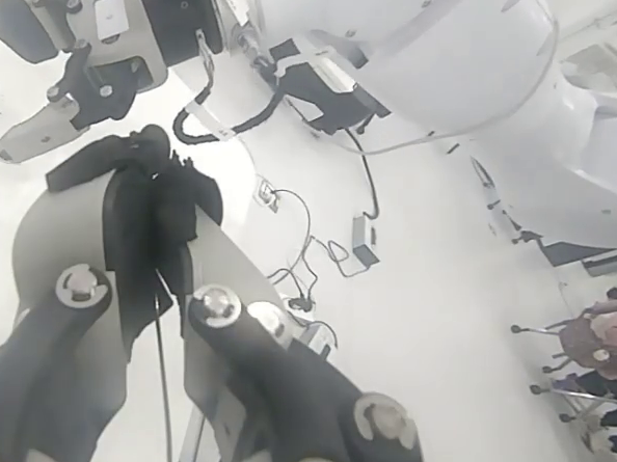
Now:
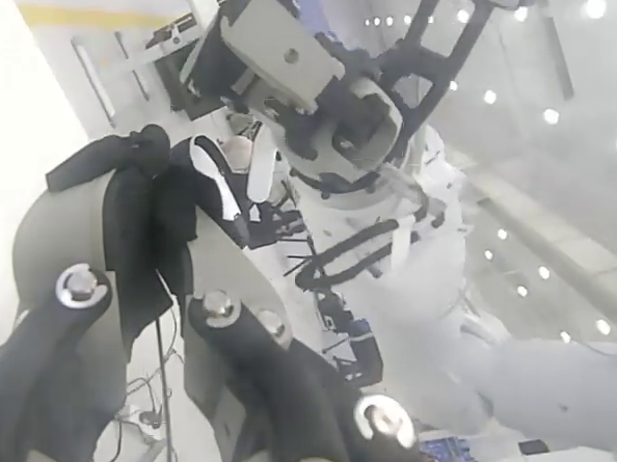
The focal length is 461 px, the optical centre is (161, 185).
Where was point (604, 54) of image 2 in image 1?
out of view
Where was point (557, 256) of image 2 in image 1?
out of view
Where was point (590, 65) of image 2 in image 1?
out of view
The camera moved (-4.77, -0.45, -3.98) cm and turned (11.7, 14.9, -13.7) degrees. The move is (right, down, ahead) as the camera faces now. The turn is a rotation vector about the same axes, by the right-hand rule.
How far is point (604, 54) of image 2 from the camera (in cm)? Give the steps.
Match in image 1: out of view, so can't triangulate
Depth ≈ 453.4 cm
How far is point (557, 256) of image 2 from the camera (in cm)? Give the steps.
Match in image 1: out of view, so can't triangulate
Depth ≈ 540.3 cm
